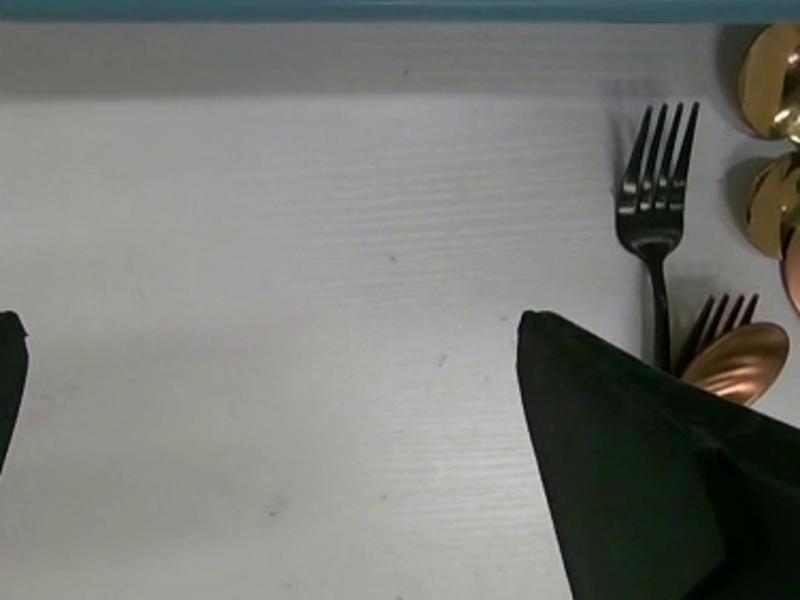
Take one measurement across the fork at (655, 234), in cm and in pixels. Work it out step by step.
True size ~ 2.5 cm
Edges: (617, 230), (681, 237)
Apparent size = sqrt((681 - 617)**2 + (237 - 230)**2) = 64 px
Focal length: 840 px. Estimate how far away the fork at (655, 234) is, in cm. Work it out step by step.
Distance from the camera = focal length * true size / apparent size = 840 * 2.5 / 64 = 32.8 cm
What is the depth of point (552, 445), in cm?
13.2
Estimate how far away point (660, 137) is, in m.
0.317
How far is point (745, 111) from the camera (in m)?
0.310
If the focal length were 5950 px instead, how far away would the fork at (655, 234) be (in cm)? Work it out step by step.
Distance from the camera = focal length * true size / apparent size = 5950 * 2.5 / 64 = 232.4 cm
